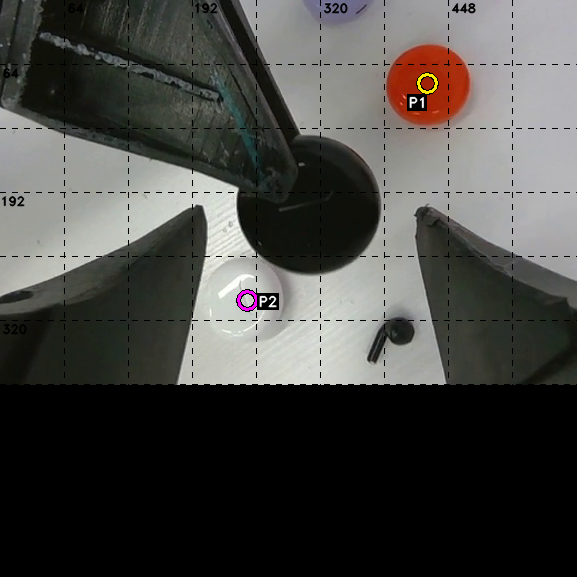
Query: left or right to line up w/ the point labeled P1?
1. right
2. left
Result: 1. right
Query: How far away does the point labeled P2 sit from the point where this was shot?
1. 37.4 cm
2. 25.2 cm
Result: 2. 25.2 cm
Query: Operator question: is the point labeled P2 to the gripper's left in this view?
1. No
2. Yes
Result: 2. Yes
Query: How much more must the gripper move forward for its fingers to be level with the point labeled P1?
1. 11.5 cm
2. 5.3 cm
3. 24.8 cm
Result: 1. 11.5 cm
